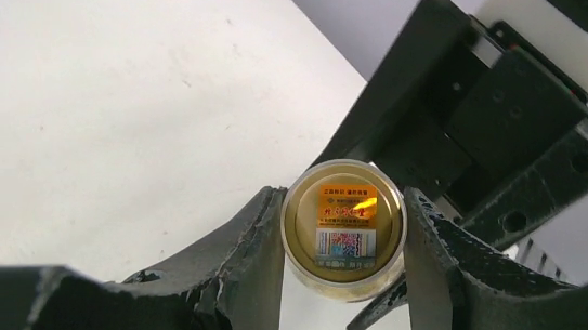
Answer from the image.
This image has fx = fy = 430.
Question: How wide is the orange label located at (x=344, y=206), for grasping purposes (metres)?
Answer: Approx. 0.018 metres

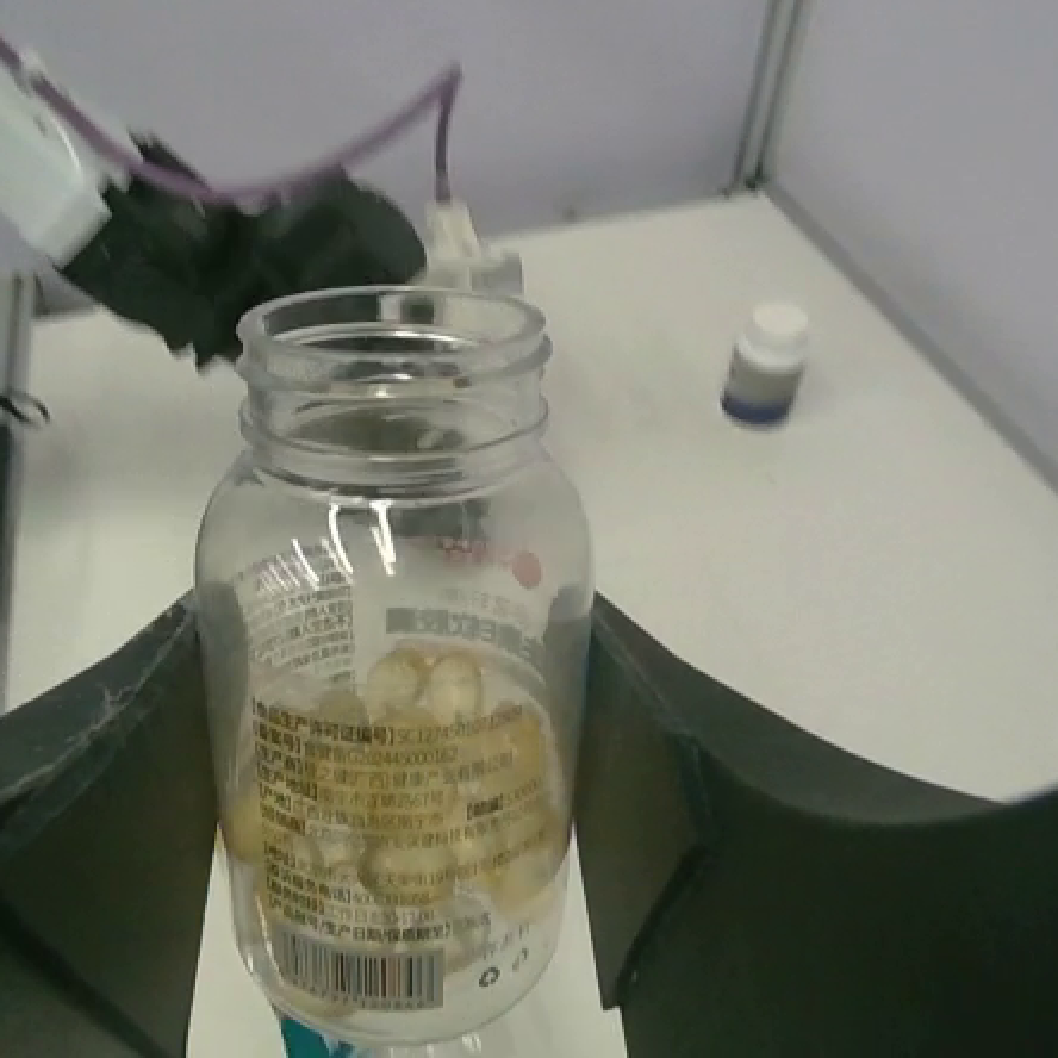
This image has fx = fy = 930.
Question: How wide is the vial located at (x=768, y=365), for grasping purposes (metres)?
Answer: Approx. 0.048 metres

